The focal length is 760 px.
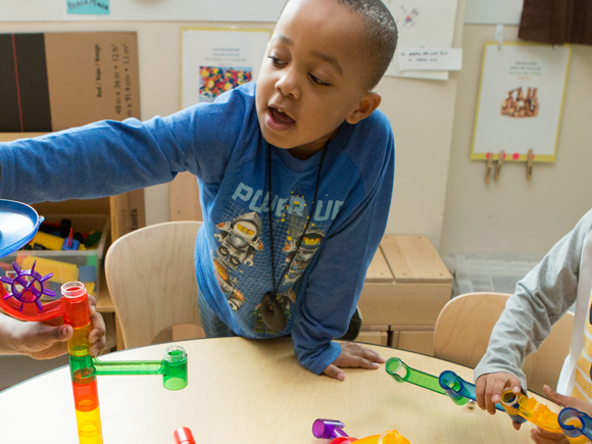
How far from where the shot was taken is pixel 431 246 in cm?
266

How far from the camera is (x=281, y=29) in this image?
47.5 inches

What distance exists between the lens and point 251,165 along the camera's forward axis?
1.31 metres

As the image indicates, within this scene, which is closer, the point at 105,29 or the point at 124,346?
the point at 124,346

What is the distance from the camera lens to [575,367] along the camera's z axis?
1.44 meters

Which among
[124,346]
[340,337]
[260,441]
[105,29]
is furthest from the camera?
[105,29]

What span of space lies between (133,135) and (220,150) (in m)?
0.16

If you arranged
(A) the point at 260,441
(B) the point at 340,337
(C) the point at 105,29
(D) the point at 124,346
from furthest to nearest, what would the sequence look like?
(C) the point at 105,29 → (D) the point at 124,346 → (B) the point at 340,337 → (A) the point at 260,441

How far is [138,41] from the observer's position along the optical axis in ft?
8.03

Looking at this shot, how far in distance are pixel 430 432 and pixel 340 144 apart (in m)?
0.50

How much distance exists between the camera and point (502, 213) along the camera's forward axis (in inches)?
113

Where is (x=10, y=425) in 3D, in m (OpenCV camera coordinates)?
(-0.45, 0.32, 1.15)

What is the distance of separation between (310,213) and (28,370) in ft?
4.82

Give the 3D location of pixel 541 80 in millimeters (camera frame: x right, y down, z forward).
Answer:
(824, -476, 2672)

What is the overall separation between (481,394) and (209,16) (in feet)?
5.39

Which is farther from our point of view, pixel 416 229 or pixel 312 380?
pixel 416 229

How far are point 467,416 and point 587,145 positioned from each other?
1784 millimetres

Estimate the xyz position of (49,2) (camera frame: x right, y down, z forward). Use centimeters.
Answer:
(-77, -68, 234)

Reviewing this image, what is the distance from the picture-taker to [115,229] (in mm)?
2379

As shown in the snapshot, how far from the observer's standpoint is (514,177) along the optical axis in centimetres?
281

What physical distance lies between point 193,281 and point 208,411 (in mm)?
675

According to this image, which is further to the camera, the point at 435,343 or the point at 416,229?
the point at 416,229

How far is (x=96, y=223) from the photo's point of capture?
8.45 ft
